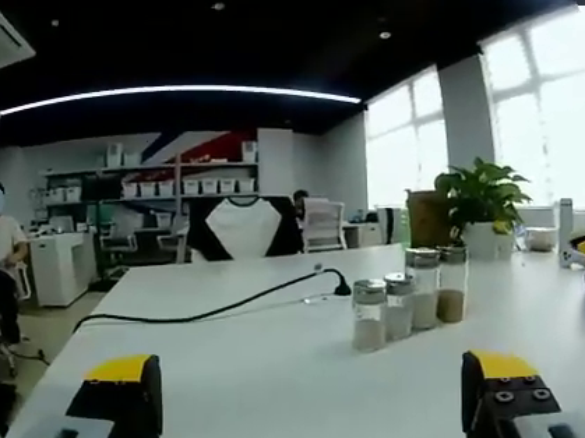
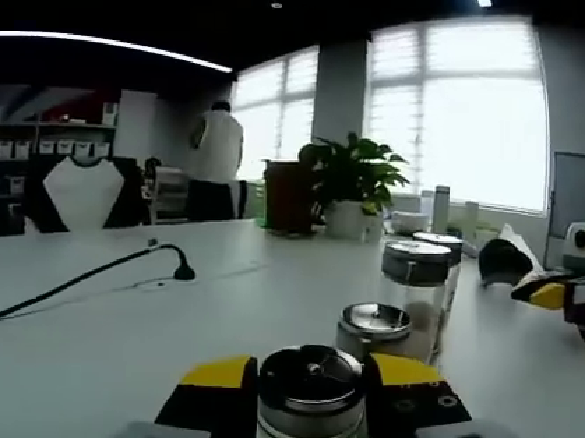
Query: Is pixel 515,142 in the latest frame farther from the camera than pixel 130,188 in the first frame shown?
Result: no
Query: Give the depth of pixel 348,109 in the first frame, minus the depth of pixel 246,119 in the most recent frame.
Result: 895 mm
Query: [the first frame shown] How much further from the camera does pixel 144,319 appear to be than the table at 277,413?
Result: 225 mm
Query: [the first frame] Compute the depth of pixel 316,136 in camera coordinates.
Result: 5917 mm
